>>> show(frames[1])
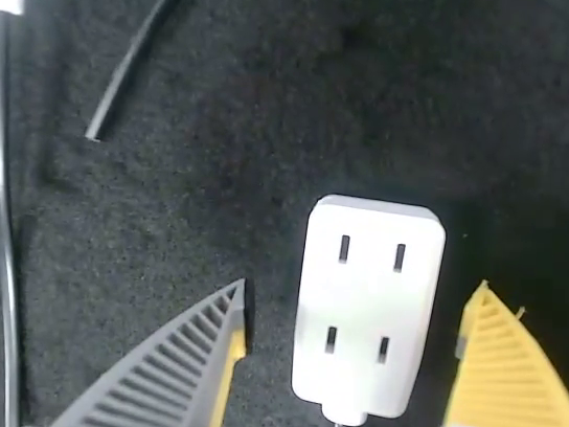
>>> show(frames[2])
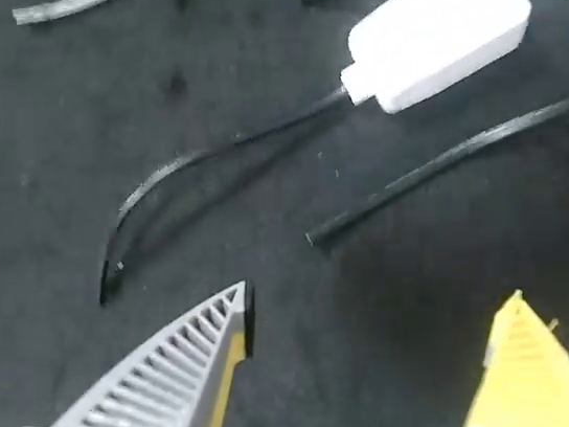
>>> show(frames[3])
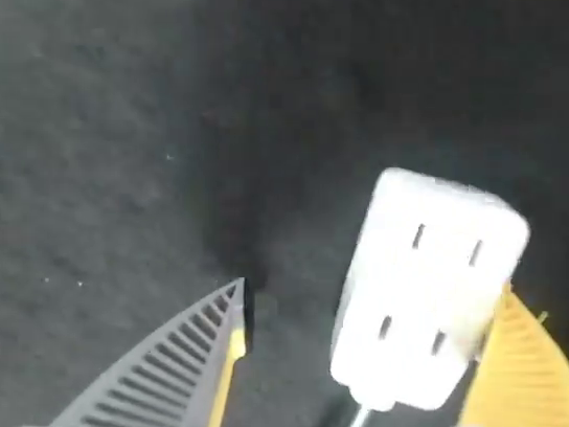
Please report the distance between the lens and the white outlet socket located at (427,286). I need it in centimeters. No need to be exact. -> 10
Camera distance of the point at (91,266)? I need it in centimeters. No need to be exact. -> 14
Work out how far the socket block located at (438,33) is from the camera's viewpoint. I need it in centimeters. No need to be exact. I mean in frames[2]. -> 15
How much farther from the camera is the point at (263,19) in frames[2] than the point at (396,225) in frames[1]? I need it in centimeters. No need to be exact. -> 8
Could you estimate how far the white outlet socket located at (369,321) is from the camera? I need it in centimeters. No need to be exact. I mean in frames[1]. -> 11
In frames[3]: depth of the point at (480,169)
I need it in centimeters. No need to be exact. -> 12
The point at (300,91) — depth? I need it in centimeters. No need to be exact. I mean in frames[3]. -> 12
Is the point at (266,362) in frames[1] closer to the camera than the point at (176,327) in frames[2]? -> No.
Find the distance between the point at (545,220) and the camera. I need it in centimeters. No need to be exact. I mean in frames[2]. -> 15
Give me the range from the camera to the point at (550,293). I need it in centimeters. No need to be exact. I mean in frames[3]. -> 12
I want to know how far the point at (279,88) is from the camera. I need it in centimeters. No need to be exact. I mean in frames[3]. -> 12
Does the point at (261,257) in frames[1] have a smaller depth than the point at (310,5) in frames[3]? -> No.
